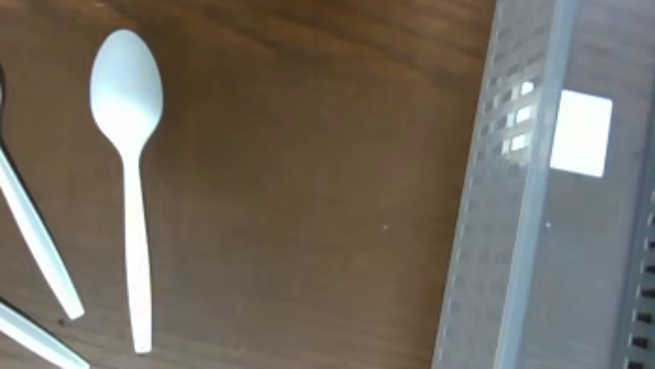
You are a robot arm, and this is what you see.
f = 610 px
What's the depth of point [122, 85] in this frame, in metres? 0.307 metres, roughly.
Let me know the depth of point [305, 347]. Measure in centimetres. Around 32.3 centimetres.
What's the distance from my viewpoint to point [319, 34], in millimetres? It's about 341 millimetres away.
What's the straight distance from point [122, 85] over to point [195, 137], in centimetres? The distance is about 4.6 centimetres.
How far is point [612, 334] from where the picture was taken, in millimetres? It's about 367 millimetres away.
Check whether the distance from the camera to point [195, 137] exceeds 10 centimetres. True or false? True
